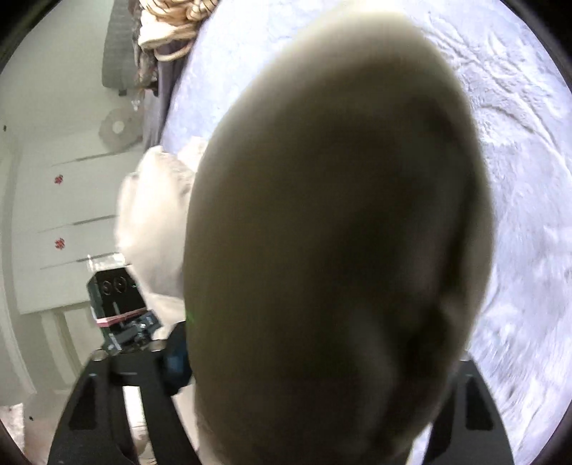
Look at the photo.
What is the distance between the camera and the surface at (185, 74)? 407 mm
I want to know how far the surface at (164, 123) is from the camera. 629 mm
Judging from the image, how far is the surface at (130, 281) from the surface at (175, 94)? 568 mm
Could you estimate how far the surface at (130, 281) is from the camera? 225 mm
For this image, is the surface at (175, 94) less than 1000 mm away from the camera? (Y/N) Y
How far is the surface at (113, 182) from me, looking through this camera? 1693 mm
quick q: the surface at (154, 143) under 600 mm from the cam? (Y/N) N
